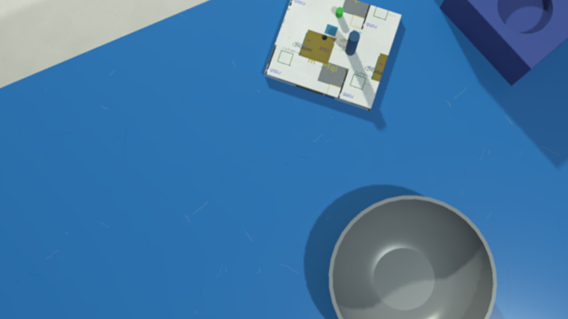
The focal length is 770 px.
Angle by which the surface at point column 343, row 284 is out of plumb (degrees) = 35°
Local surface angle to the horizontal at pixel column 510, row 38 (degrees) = 1°
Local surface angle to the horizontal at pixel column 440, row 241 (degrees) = 42°
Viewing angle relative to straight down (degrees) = 9°
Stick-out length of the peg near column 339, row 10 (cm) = 1.2cm
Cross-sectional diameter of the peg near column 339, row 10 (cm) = 0.7cm
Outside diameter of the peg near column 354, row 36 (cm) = 1.0cm
